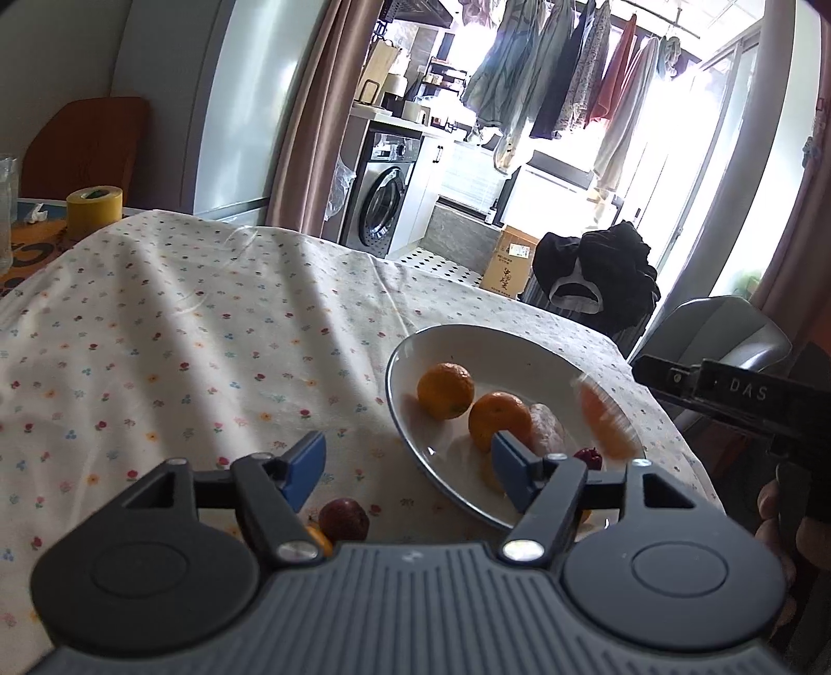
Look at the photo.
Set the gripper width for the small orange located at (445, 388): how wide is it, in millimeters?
My estimate is 37mm.
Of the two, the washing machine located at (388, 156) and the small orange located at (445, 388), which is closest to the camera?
I'd say the small orange.
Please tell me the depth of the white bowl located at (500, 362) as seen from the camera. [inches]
I'd estimate 12.6in.
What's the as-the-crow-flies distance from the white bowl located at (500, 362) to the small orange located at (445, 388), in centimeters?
That's roughly 9.3cm.
